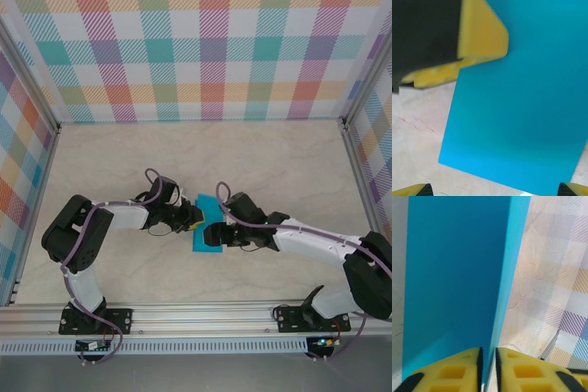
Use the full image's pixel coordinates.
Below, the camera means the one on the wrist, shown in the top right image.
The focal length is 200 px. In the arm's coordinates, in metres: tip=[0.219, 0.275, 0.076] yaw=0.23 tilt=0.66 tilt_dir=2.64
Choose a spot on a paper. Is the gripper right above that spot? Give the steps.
Paper: pixel (544, 94)
Spot straight below the gripper: (533, 165)
Error right in the picture ≈ 0.009 m
Error up in the picture ≈ 0.050 m
Picture right, in the arm's axes = (cos(yaw), sin(yaw)) = (cos(0.23), sin(0.23)) = (0.974, 0.228)
Picture up, in the arm's axes = (-sin(yaw), cos(yaw)) = (-0.228, 0.974)
Move = error right · picture right + error up · picture up = 0.009 · (0.974, 0.228) + 0.050 · (-0.228, 0.974) = (-0.003, 0.051) m
Goal = tip + move = (0.219, 0.275) + (-0.003, 0.051) = (0.216, 0.326) m
Length of the move = √((-0.003)² + 0.051²) = 0.051 m
Lined up (within 0.02 m)? 0.051 ≥ 0.02, so no
